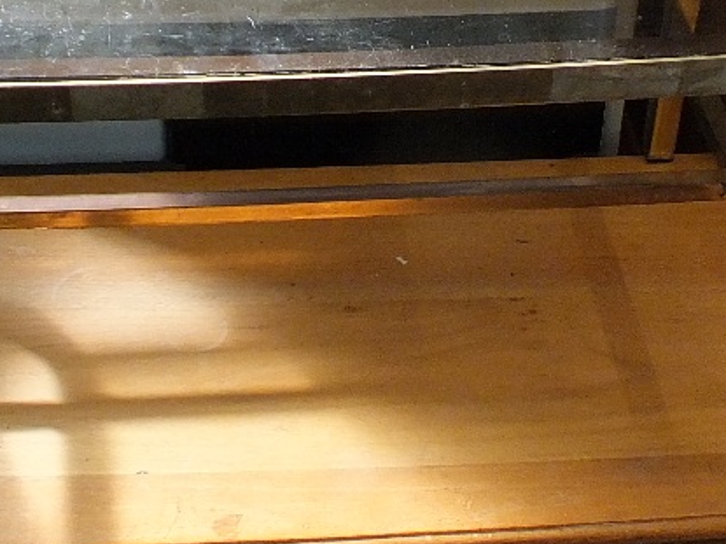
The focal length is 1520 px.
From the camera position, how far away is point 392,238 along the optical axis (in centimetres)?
127

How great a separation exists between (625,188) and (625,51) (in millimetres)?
374

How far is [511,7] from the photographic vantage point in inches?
34.4

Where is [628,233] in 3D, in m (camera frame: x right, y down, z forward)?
(0.22, -0.03, 1.29)

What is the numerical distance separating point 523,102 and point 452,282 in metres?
0.43

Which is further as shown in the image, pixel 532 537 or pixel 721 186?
pixel 721 186

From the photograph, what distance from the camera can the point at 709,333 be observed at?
1.19 m

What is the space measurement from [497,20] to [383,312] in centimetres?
38

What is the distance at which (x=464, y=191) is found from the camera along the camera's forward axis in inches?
46.2

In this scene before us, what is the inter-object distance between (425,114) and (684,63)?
53 centimetres

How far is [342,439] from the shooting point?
3.53 ft

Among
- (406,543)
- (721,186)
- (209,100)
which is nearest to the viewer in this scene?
(209,100)

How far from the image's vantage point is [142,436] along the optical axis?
1066 mm

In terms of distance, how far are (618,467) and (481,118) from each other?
0.40m

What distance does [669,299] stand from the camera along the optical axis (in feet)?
4.00

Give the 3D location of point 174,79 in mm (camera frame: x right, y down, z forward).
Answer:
(-96, -98, 772)

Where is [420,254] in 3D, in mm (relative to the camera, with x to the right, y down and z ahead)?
(46, -14, 1257)

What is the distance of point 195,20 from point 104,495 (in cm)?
36

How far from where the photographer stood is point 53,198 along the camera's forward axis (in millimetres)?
1167

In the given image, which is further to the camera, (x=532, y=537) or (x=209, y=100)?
(x=532, y=537)

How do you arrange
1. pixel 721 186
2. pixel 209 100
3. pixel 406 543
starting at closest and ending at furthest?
pixel 209 100 → pixel 406 543 → pixel 721 186

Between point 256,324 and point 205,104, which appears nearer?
point 205,104

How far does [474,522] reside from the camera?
102 cm
